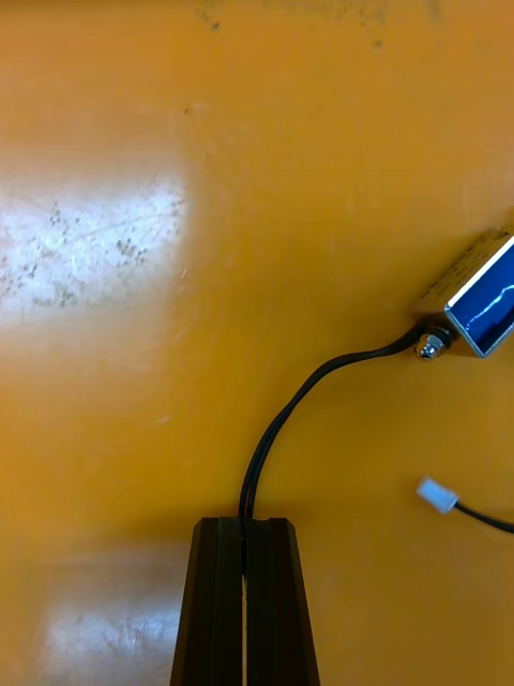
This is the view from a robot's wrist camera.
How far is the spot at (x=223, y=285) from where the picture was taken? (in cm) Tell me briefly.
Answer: Roughly 9.9 cm.
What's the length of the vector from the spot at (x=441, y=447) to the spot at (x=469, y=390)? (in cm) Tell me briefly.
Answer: Looks like 1.6 cm.
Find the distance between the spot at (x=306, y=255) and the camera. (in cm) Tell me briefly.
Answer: I'd say 10.0 cm.
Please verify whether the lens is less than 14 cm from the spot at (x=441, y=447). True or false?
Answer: True
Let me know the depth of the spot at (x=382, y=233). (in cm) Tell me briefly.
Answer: Roughly 10.0 cm from the viewpoint.
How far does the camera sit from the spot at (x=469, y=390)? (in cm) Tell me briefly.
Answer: Roughly 10.5 cm.
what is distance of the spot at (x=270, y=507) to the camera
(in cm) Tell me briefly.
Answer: Estimated at 10.5 cm.
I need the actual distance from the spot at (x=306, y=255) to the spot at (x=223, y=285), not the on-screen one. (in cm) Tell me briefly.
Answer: Looks like 2.1 cm.
